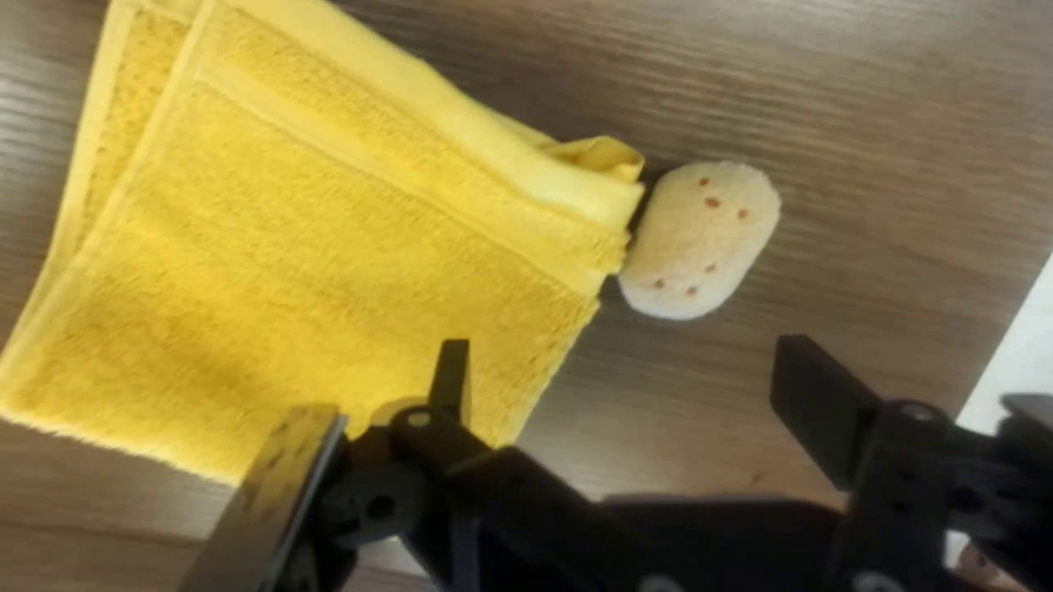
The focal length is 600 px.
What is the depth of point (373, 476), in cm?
10.3
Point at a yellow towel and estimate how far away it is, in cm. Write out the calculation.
Location: (319, 220)
Opposite edges: (68, 179), (575, 337)
Size in the image = √((575 - 68)² + (337 - 179)²) = 531 px
Physical size ≈ 18.0 cm
Distance = focal length · physical size / size in the image = 600 · 18.0 / 531 = 20.3 cm
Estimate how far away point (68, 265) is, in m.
0.204
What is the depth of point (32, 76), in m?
0.209
